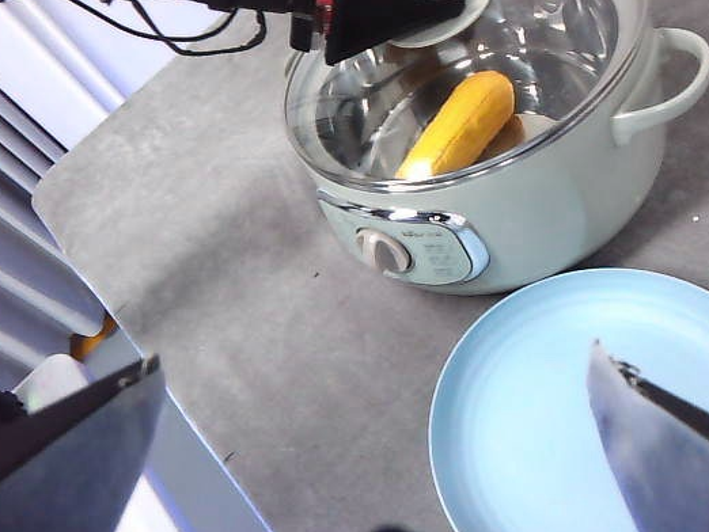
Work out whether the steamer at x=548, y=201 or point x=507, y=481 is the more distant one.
The steamer at x=548, y=201
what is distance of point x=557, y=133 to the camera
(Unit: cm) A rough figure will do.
31 cm
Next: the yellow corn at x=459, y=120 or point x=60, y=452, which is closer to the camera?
Point x=60, y=452
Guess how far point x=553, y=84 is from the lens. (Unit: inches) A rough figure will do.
18 in
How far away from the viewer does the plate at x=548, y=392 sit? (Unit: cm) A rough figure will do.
37 cm
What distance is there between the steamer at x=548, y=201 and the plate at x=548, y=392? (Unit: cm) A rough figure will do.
12 cm
